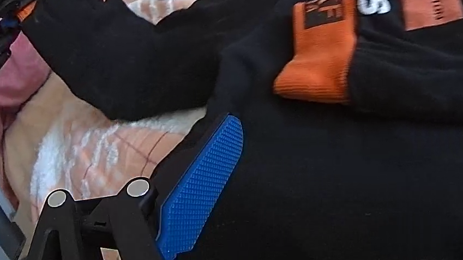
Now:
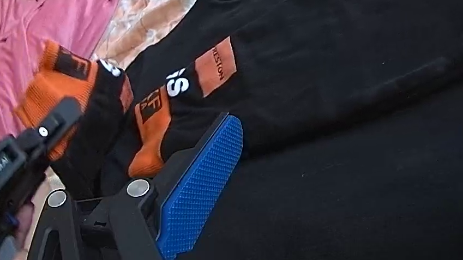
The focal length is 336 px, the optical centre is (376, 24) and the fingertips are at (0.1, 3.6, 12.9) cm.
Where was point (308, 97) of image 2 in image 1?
out of view
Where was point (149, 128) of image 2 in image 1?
[316, 39]
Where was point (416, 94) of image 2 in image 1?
out of view
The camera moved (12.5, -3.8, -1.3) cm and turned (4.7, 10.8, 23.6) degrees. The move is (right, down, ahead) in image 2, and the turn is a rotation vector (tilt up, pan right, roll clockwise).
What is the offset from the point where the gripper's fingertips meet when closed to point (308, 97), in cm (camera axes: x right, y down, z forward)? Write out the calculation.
Same point in image 1: out of view, so can't triangulate
Estimated depth: about 19.7 cm
Right of the camera: about -4.1 cm
Down from the camera: about 4.4 cm
From the fingertips = (right, down, depth) - fingertips = (-4.1, 4.4, 19.7) - (0.1, 3.6, 12.9) = (-4.2, 0.8, 6.8) cm
Between the fingers? no
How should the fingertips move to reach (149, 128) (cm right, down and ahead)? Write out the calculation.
Same point in image 1: (316, 39)
Lens distortion: too large to triangulate
Estimated depth: about 23.3 cm
Right of the camera: about -19.7 cm
Down from the camera: about 9.0 cm
From the fingertips = (right, down, depth) - fingertips = (-19.7, 9.0, 23.3) - (0.1, 3.6, 12.9) = (-19.8, 5.4, 10.4) cm
Between the fingers? no
